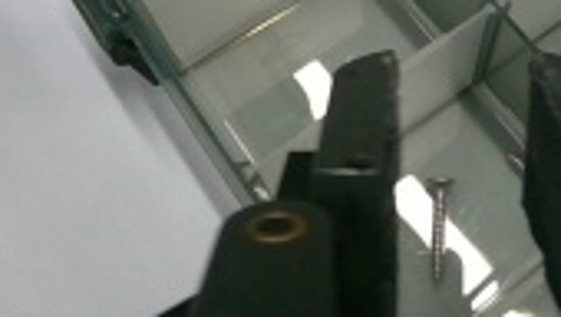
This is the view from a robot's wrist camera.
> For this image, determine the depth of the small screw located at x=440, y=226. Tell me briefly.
In camera coordinates, the small screw located at x=440, y=226 has a depth of 17 centimetres.
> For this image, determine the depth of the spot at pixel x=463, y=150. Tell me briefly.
In camera coordinates, the spot at pixel x=463, y=150 has a depth of 18 centimetres.
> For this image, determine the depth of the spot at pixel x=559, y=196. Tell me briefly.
In camera coordinates, the spot at pixel x=559, y=196 has a depth of 8 centimetres.
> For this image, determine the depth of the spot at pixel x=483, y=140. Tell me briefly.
In camera coordinates, the spot at pixel x=483, y=140 has a depth of 18 centimetres.
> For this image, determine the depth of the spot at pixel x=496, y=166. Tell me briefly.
In camera coordinates, the spot at pixel x=496, y=166 has a depth of 17 centimetres.
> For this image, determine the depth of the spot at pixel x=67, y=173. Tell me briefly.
In camera coordinates, the spot at pixel x=67, y=173 has a depth of 19 centimetres.
